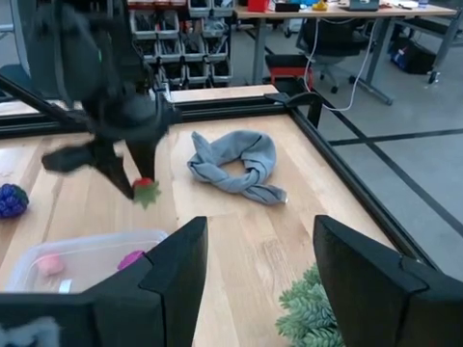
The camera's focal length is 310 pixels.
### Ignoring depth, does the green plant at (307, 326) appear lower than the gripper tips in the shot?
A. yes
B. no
A

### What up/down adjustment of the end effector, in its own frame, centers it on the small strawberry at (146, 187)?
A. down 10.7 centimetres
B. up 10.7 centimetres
A

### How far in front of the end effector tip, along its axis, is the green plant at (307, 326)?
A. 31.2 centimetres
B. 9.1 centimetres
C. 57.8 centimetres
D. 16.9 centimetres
B

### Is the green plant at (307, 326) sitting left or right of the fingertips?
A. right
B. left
A

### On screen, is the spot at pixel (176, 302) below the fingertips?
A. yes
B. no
A

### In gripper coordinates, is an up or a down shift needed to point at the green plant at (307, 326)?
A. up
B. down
B

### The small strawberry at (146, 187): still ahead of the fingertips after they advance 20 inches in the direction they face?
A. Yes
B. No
B

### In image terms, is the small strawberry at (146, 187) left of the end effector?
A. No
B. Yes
B

